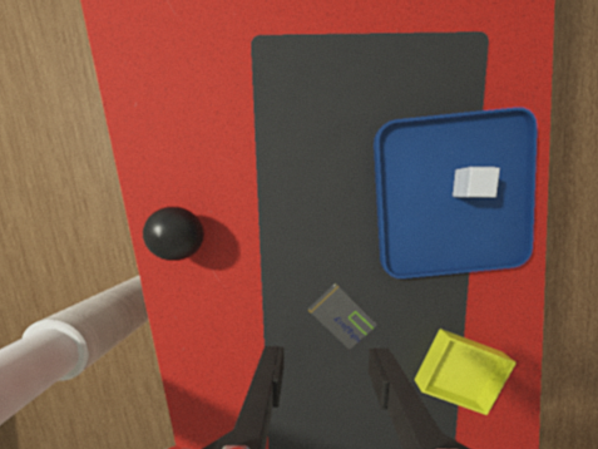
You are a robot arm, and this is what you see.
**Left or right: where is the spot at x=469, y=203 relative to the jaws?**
Right

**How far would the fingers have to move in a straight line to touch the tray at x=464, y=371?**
Around 37.1 cm

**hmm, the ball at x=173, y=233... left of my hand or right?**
Left

